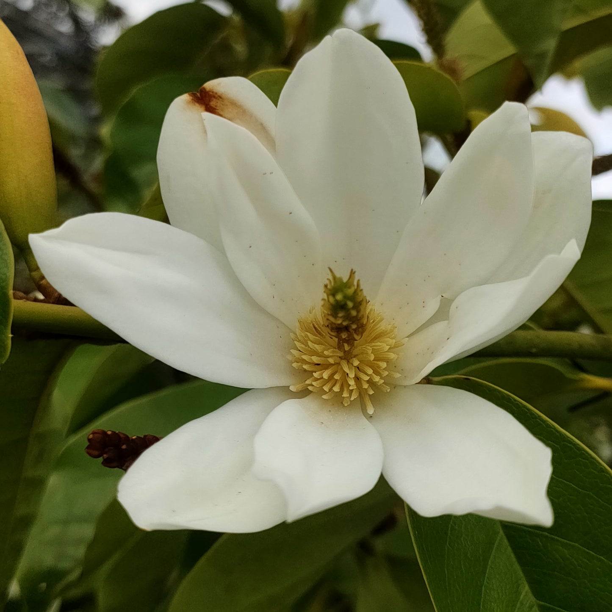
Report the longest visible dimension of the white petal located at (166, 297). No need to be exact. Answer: 2in
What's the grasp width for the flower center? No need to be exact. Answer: 1in
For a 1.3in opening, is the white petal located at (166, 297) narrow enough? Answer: yes
